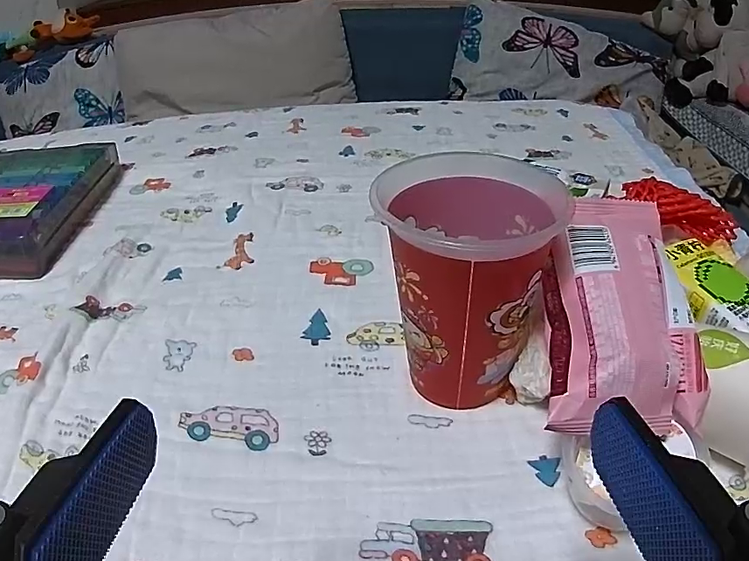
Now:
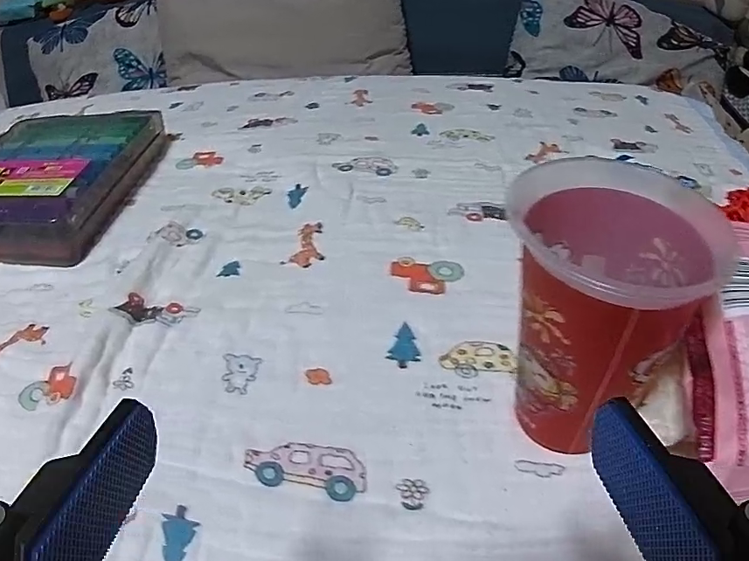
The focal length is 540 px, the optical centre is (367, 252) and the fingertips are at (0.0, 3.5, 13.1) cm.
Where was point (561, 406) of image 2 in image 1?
[437, 360]
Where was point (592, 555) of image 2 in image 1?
[476, 492]
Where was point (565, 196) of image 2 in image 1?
[431, 184]
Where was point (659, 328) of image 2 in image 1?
[504, 280]
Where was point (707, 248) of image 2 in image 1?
[551, 214]
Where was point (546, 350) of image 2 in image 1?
[414, 309]
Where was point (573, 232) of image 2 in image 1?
[435, 212]
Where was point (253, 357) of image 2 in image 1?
[190, 342]
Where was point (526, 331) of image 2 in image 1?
[400, 296]
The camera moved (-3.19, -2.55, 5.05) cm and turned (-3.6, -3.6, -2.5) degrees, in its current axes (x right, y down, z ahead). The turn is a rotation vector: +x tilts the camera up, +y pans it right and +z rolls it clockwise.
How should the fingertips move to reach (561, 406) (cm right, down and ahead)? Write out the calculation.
In image 1: (437, 360)
Lens distortion: too large to triangulate
Estimated depth ≈ 20.6 cm
Right of the camera ≈ 8.0 cm
Down from the camera ≈ 6.3 cm
From the fingertips = (right, down, depth) - fingertips = (8.0, 6.3, 20.6) - (0.0, 3.5, 13.1) = (8.0, 2.8, 7.5) cm
Between the fingers? no
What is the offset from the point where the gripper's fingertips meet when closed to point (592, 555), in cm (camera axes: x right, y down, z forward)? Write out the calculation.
In image 1: (476, 492)
Lens distortion: too large to triangulate
Estimated depth ≈ 18.3 cm
Right of the camera ≈ 9.2 cm
Down from the camera ≈ 12.5 cm
From the fingertips = (right, down, depth) - fingertips = (9.2, 12.5, 18.3) - (0.0, 3.5, 13.1) = (9.2, 9.0, 5.2) cm
Between the fingers? no
